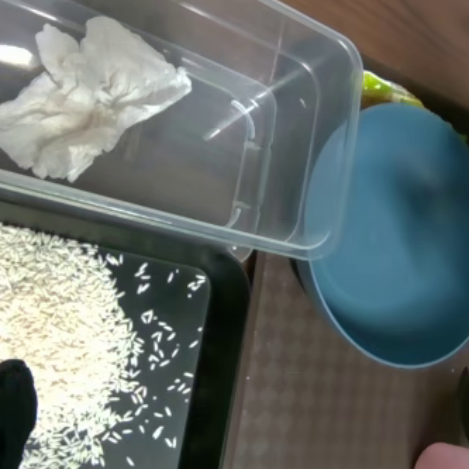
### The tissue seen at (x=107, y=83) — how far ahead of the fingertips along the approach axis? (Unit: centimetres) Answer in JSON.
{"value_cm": 21.0}

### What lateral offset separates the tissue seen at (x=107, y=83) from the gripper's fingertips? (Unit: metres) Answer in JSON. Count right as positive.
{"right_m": -0.082}

